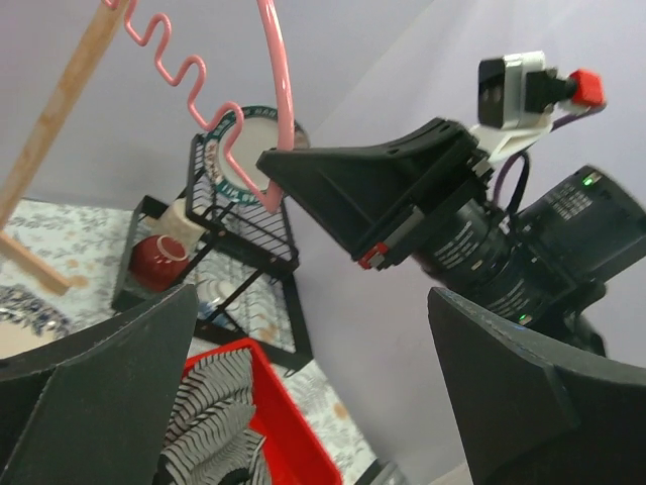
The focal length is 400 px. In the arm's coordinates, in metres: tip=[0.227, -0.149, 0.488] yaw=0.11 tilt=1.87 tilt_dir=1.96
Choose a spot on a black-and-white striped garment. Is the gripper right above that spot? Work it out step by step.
Black-and-white striped garment: pixel (212, 449)
Where the gripper would land: below the image
Error right in the image ≈ 0.144 m
Error up in the image ≈ 0.196 m
Image right, in the arm's axes = (cos(yaw), sin(yaw)) = (cos(0.11), sin(0.11)) = (0.994, 0.110)
Image up, in the arm's axes = (-sin(yaw), cos(yaw)) = (-0.110, 0.994)
Move = error right × image right + error up × image up = 0.144 × (0.994, 0.110) + 0.196 × (-0.110, 0.994) = (0.122, 0.211) m
New position = tip + move = (0.227, -0.149) + (0.122, 0.211) = (0.349, 0.062) m
Length of the move = √(0.122² + 0.211²) = 0.244 m
Lined up (within 0.02 m)? 0.244 ≥ 0.02, so no
